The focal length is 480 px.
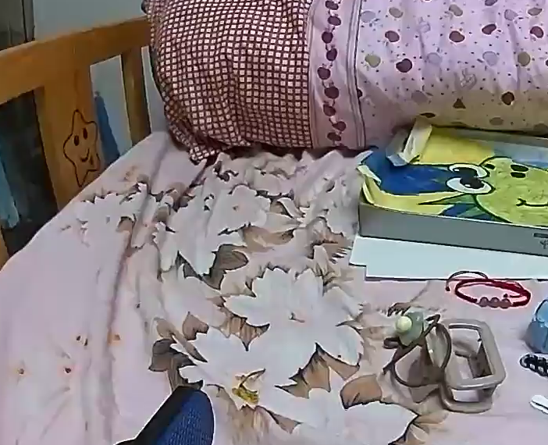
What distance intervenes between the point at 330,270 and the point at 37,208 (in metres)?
1.600

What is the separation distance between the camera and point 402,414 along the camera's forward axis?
0.861ft

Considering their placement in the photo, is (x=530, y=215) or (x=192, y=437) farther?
(x=530, y=215)

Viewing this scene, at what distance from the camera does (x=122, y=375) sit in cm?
32.1

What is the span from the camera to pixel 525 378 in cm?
27.3

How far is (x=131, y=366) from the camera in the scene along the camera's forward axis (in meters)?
0.329

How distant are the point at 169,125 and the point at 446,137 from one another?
0.406 m

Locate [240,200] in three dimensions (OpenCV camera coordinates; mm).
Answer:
(-40, -26, 562)

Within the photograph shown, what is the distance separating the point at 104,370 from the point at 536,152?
573 mm

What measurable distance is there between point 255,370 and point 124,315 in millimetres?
130

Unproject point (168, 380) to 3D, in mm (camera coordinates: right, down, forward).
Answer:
(-77, 105, 314)

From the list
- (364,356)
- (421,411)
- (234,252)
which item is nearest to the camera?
(421,411)

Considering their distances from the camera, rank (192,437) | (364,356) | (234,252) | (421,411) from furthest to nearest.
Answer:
(234,252) > (364,356) > (421,411) > (192,437)

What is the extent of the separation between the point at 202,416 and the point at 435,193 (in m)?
0.471

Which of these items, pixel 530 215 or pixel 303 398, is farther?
pixel 530 215

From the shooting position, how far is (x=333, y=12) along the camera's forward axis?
0.592 m

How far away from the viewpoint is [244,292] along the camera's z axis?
40.4 centimetres

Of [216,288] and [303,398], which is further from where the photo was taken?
[216,288]

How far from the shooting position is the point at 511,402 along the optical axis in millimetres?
257

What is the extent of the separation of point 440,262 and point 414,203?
117mm

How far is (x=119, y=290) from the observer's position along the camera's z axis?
0.404 meters

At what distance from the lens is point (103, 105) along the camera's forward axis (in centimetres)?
142.2

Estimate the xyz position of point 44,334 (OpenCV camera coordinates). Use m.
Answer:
(-0.195, 0.085, 0.356)
